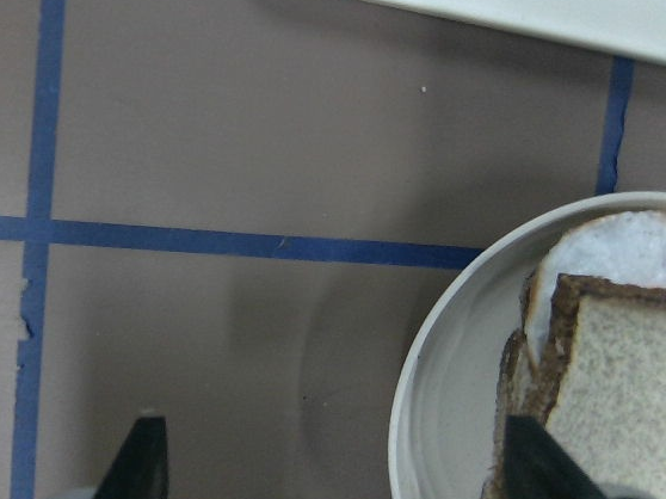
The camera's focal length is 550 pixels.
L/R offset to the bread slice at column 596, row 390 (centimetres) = right by 10.1
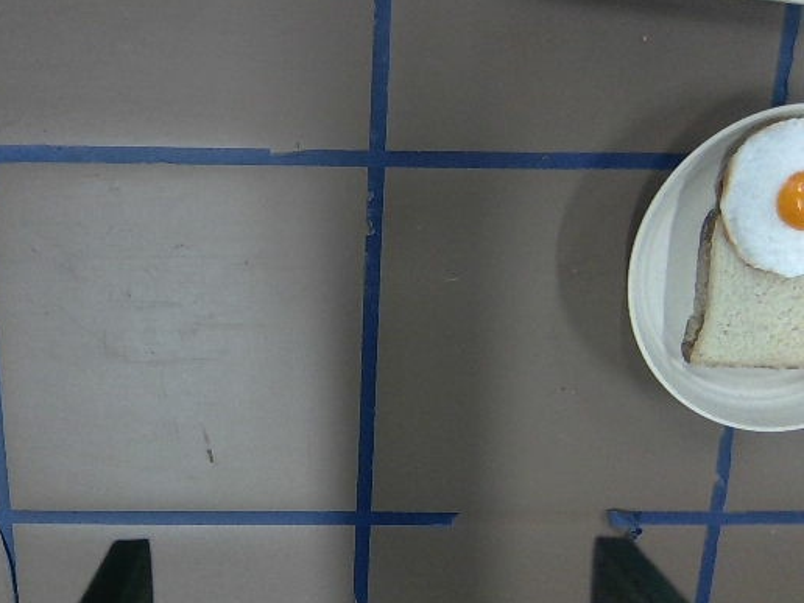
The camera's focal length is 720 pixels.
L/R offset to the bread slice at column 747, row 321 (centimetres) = right by 25.3
